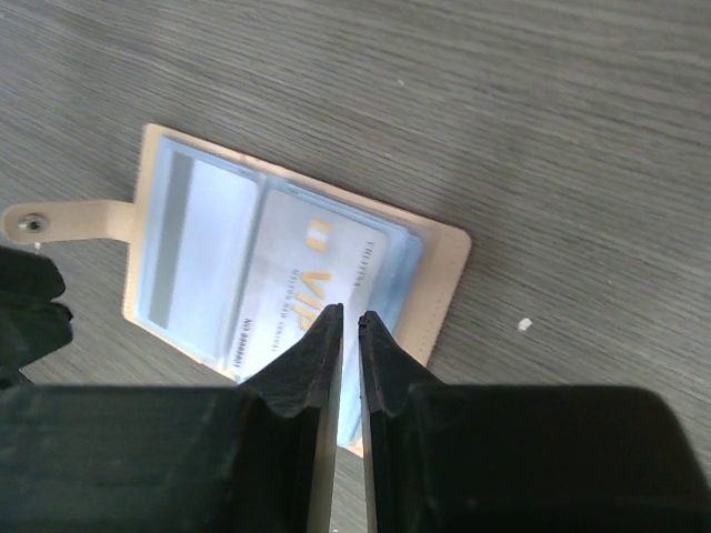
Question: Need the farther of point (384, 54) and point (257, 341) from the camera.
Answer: Point (257, 341) is the more distant one.

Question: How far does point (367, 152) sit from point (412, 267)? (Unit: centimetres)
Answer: My estimate is 4.6 centimeters.

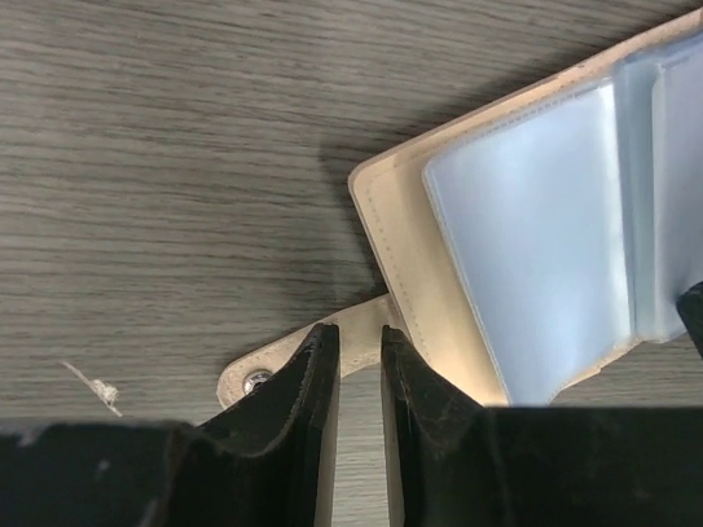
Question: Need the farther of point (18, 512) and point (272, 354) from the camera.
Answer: Point (272, 354) is the more distant one.

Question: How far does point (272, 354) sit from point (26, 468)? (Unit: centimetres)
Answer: My estimate is 11.9 centimeters.

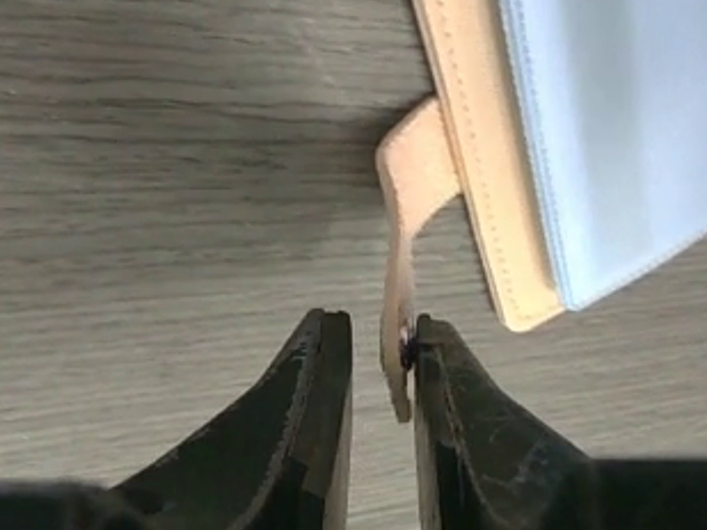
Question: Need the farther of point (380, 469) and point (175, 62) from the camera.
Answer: Point (380, 469) is the more distant one.

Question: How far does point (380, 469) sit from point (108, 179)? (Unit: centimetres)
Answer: My estimate is 10.1 centimeters.

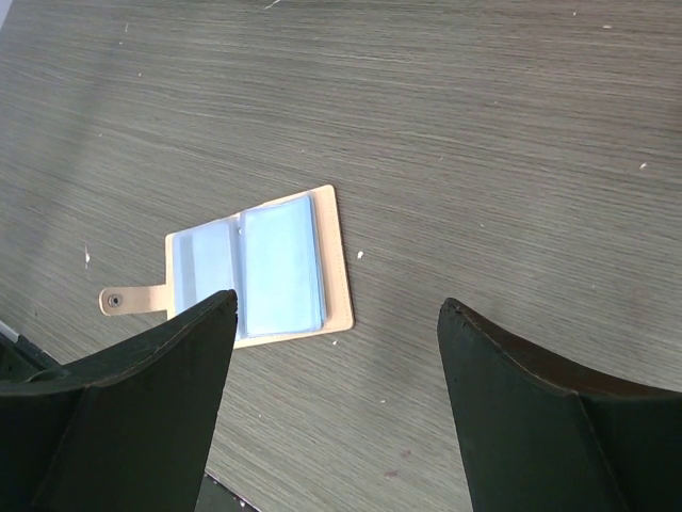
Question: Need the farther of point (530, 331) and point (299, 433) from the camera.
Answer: Point (299, 433) is the more distant one.

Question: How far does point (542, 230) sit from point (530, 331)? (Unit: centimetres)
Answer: My estimate is 5.9 centimeters.

